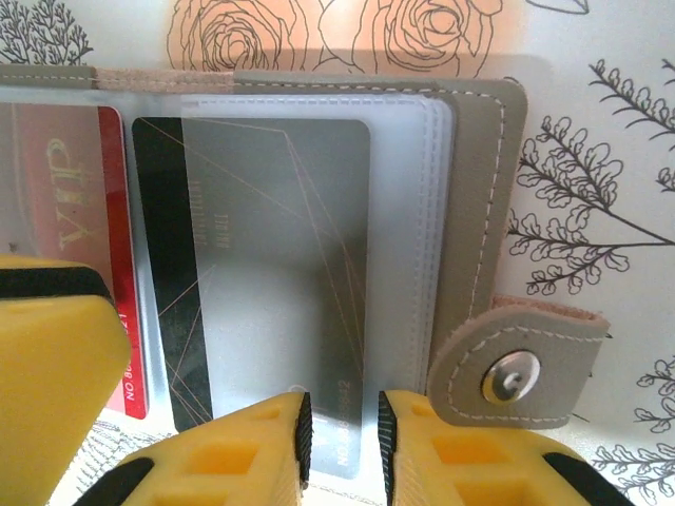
(1) Does the snap strap located at (517, 371) fall at a range of less than 0.14 m from the camera?
Solution: Yep.
(2) Does the silver card located at (275, 274) fall at a range of less than 0.2 m from the camera?
Solution: Yep.
(3) Does the holder located at (480, 201) fall at a range of less than 0.1 m from the camera?
Solution: Yep.
(4) Does the spot at (488, 411) fall at a range of less than 0.1 m from the camera?
Solution: Yep.
